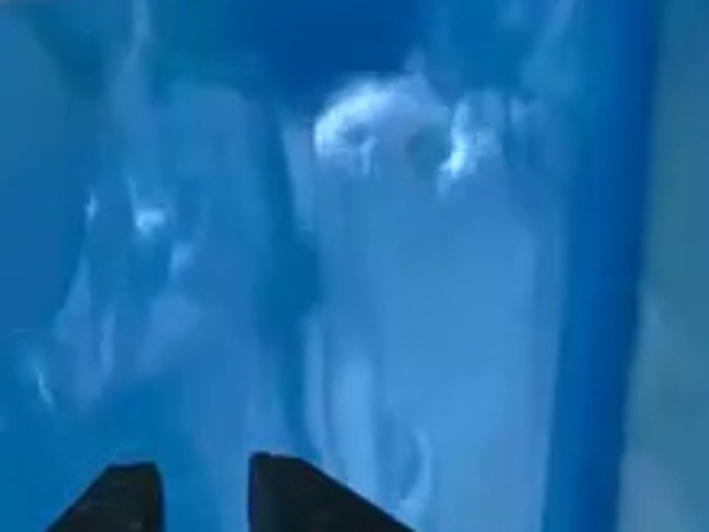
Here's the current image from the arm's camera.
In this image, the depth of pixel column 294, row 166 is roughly 199 mm.
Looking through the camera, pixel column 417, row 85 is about 194 mm away.
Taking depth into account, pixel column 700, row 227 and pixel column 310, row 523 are 111 mm apart.
